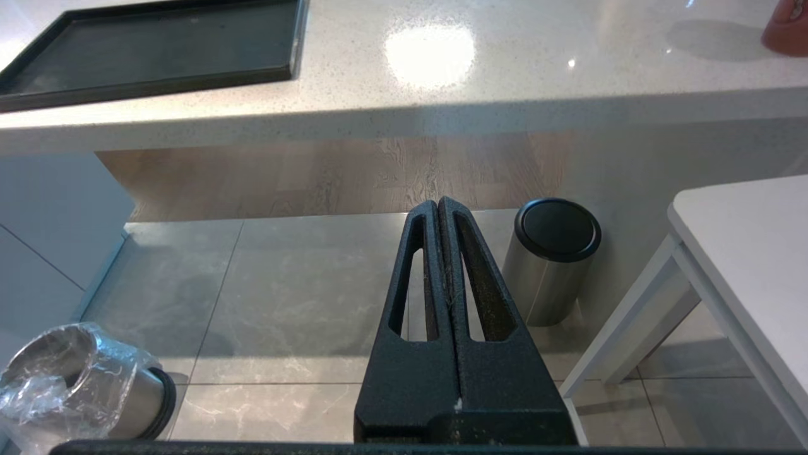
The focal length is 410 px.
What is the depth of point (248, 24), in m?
0.560
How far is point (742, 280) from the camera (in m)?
0.386
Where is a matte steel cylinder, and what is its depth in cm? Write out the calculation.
Position in the image: (549, 261)
Opposite edges: (509, 245), (584, 278)
Span in the image = sqrt((584 - 509)**2 + (278 - 245)**2) = 82 px
Physical span ~ 19.3 cm
Depth = focal length * physical span / span in the image = 410 * 19.3 / 82 = 96.5 cm
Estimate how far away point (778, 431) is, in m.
0.923
